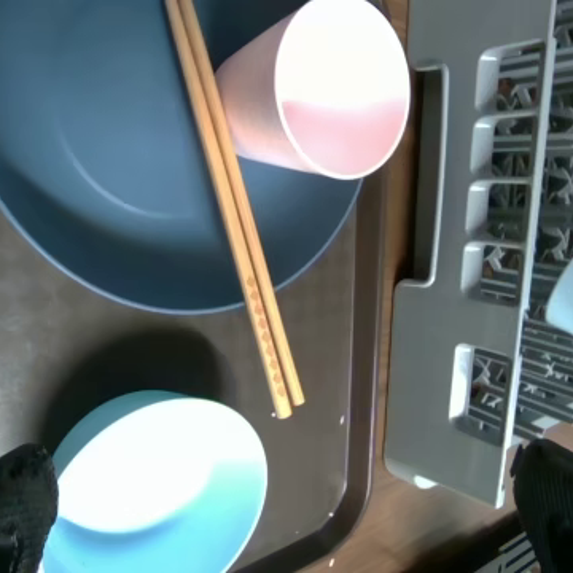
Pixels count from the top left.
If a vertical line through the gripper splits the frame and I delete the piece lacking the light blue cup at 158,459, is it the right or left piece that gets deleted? right
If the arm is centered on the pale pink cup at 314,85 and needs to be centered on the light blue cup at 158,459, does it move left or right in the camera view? left
